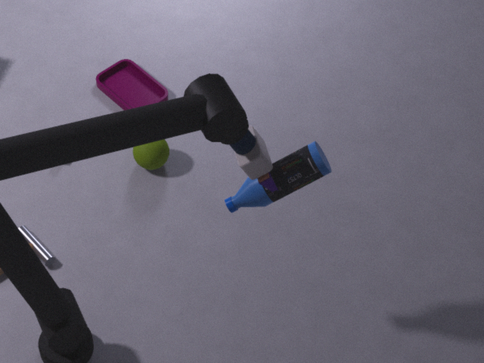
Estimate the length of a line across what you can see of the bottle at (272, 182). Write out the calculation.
Real span ≈ 21.5 cm
Edges: (227, 207), (324, 155)
Apparent span = √((324 - 227)² + (207 - 155)²) = 110 px
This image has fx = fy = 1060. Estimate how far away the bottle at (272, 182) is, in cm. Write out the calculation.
Distance = focal length × real span / apparent span = 1060 × 21.5 / 110 = 207.2 cm
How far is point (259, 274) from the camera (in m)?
2.291
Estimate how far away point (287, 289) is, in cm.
226.9
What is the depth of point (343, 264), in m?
2.313
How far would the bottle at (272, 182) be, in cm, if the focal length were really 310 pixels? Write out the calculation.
Distance = focal length × real span / apparent span = 310 × 21.5 / 110 = 60.6 cm
